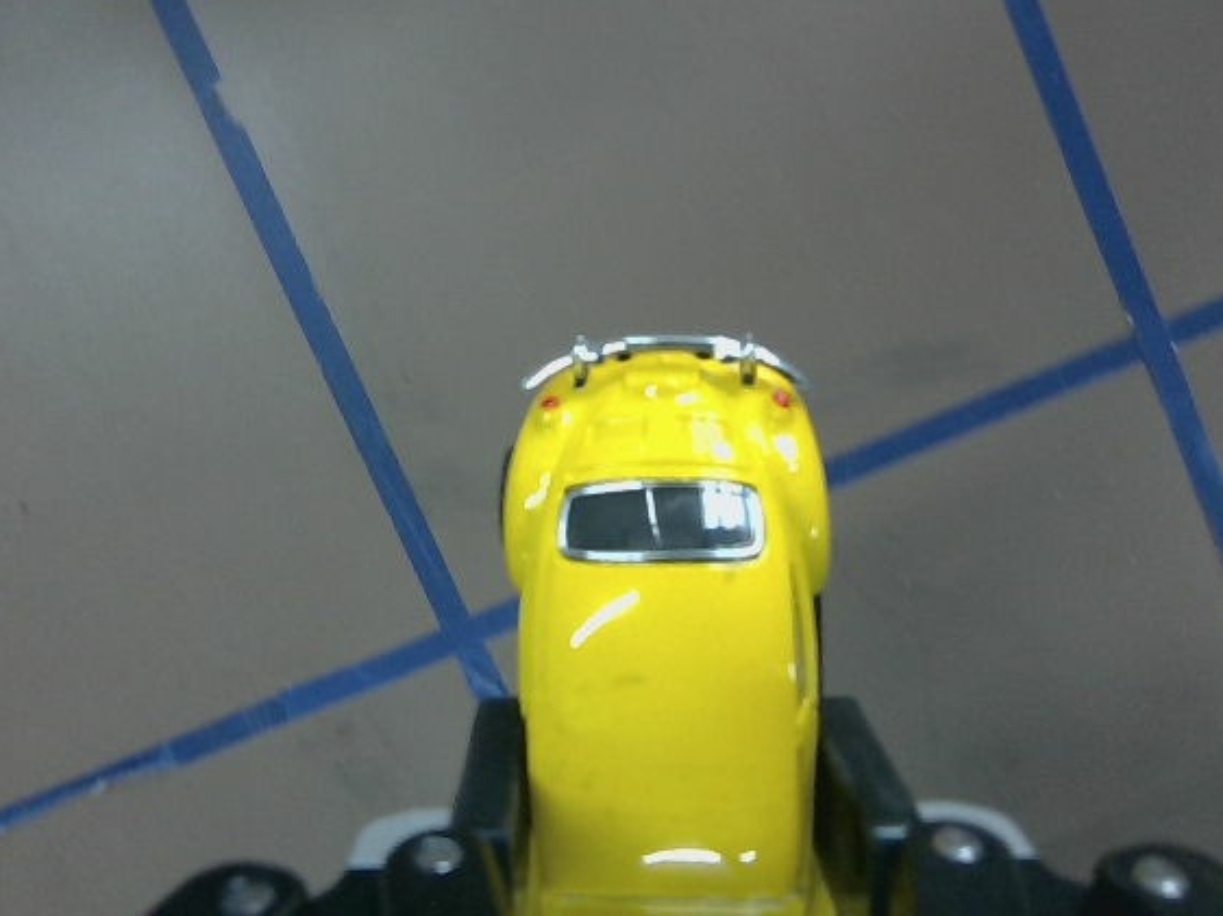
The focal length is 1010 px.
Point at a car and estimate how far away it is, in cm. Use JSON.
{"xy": [662, 492], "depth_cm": 13.0}
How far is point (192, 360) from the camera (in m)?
0.32
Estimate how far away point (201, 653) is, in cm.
32.9
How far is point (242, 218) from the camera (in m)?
0.32
